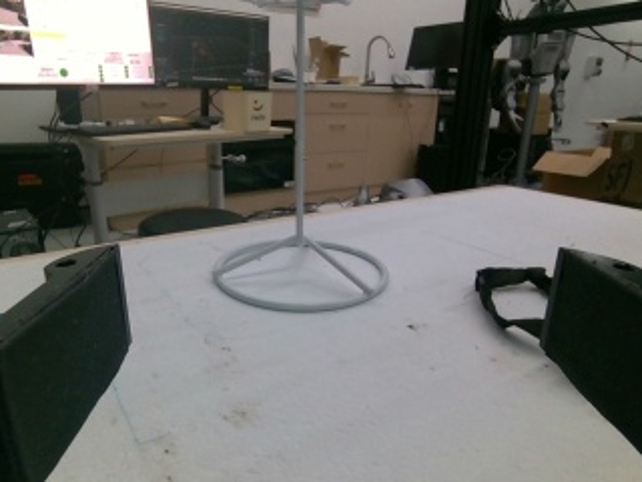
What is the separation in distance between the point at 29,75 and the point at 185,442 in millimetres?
1600

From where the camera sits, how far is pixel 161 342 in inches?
9.65

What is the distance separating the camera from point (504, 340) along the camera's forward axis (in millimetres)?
265

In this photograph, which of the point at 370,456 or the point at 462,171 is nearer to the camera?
the point at 370,456

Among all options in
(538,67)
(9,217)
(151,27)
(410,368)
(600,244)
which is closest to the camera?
(410,368)

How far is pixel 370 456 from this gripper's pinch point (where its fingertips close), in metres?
0.101

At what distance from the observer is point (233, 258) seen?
37.3 cm

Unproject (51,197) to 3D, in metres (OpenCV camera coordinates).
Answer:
(-1.527, -0.244, 2.355)

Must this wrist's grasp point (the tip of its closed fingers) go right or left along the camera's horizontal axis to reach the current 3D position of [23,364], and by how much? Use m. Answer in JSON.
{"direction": "left", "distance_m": 0.045}

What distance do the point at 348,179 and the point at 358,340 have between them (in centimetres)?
309.5

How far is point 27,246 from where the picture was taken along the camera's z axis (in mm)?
1410

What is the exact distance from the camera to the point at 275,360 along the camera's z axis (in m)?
0.234

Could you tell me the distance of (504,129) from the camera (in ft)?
11.795

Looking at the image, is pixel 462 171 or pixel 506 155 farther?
pixel 506 155

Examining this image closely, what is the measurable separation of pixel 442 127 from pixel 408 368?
3633mm

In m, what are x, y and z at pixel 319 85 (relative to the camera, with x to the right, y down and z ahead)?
(-0.012, -1.047, 2.936)

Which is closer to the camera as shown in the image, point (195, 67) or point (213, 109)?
point (195, 67)

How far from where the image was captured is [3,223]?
1.431 meters

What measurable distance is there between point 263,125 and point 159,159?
1034mm

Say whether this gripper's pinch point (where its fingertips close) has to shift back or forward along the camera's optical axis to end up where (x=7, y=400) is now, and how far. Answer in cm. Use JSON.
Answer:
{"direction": "back", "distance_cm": 5.8}

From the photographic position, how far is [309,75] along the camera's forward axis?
3.071 m

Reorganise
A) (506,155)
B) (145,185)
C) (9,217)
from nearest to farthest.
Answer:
1. (9,217)
2. (145,185)
3. (506,155)

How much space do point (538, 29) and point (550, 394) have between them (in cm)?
136.3

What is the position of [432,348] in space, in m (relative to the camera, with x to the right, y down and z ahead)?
(0.063, 0.061, 0.253)

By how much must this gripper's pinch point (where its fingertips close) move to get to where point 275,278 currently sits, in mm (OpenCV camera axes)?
(-37, 22, 225)

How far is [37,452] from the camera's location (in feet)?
0.204

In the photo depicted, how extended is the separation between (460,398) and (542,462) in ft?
0.140
